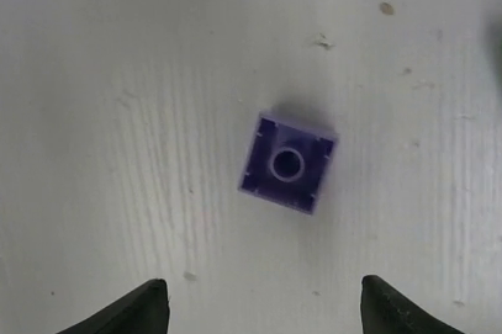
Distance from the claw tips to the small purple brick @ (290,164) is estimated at 5.8 centimetres.
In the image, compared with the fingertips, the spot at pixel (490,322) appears lower.
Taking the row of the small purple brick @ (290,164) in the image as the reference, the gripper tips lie below it.
